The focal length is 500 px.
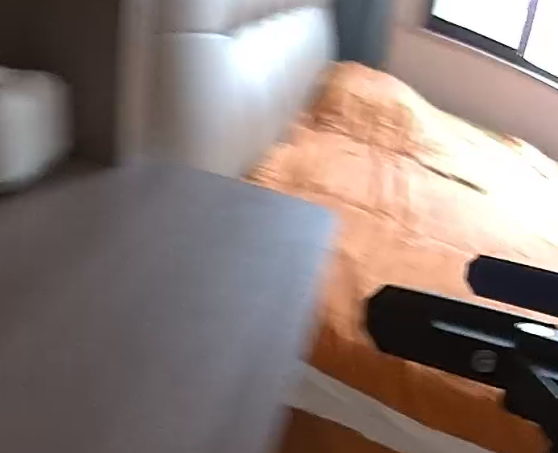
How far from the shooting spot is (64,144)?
0.445 meters

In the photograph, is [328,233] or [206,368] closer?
[206,368]

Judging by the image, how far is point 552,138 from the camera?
88.66 inches

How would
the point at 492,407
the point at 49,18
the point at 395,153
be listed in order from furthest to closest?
the point at 395,153
the point at 492,407
the point at 49,18

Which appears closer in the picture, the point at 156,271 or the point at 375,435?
the point at 156,271

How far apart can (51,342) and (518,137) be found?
2.517m

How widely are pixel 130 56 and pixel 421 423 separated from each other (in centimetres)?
67.0

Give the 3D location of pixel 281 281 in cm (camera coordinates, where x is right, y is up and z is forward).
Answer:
(0.2, -3.9, 35.5)

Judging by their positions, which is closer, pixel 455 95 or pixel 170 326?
pixel 170 326

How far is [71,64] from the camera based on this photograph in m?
0.416

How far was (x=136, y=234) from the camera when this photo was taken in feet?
1.204

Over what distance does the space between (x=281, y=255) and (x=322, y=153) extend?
957mm

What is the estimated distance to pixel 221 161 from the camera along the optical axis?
0.817 m

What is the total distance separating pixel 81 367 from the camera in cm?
24.5

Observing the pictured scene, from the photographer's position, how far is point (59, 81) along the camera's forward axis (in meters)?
0.419

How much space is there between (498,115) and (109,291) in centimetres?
242.8

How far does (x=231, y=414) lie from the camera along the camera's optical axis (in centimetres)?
24.4

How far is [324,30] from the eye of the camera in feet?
6.251

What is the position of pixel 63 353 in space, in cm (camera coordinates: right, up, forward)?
(-12.0, -6.9, 25.1)

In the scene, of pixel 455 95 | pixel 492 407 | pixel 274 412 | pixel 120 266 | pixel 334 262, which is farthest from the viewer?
pixel 455 95

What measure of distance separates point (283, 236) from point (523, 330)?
1.035 feet

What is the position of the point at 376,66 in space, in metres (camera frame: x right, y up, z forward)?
(0.489, 0.780, 2.282)

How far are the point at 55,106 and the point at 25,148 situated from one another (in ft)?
0.179
